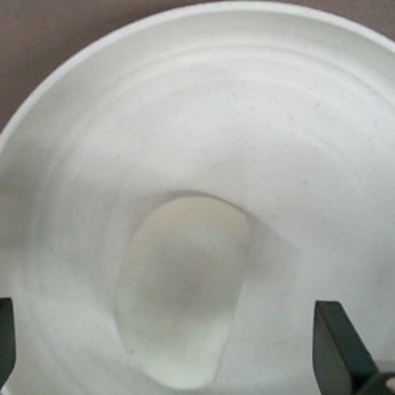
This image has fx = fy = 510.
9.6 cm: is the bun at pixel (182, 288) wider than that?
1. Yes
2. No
2
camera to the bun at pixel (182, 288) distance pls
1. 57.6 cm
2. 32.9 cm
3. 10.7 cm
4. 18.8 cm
4
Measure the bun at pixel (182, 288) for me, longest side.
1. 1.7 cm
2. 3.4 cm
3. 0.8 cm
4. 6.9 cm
4
